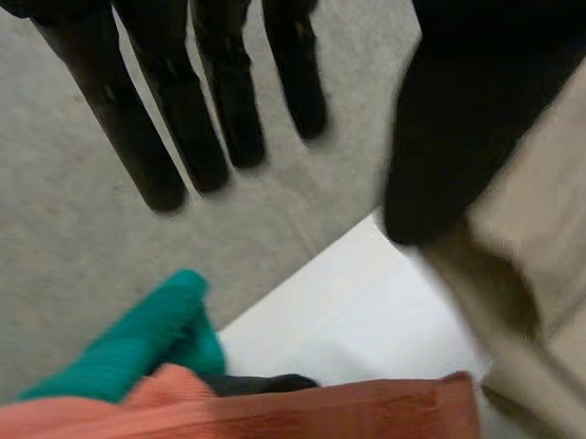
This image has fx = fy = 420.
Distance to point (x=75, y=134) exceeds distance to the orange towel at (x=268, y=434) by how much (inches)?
12.0 inches
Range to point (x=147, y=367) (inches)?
10.1 inches
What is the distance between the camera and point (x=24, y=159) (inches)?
17.3 inches
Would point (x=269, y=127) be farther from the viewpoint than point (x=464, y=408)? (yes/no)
yes
